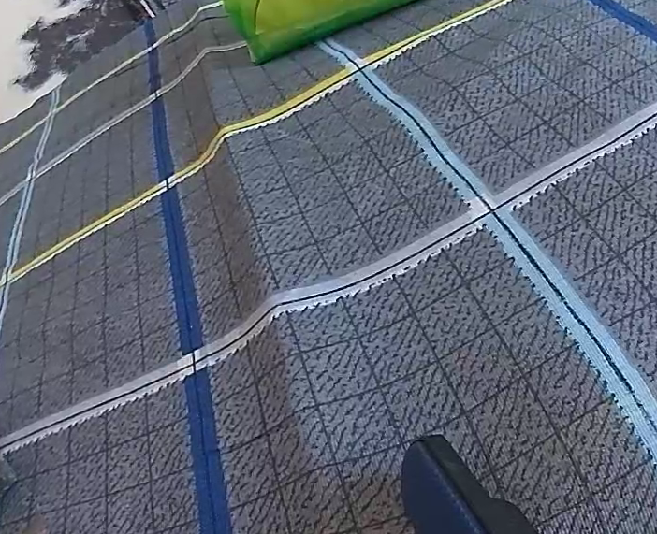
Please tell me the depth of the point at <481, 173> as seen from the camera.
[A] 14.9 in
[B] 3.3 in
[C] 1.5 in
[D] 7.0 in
D
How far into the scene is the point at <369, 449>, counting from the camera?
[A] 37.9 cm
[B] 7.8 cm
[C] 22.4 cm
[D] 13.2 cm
D
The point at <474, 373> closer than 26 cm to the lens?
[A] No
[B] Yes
B
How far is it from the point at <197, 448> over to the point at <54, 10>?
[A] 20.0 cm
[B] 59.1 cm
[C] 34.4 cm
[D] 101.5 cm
B
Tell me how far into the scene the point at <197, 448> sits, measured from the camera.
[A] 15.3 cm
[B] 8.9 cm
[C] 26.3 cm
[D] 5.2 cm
A
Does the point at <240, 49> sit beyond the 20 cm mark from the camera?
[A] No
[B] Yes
B
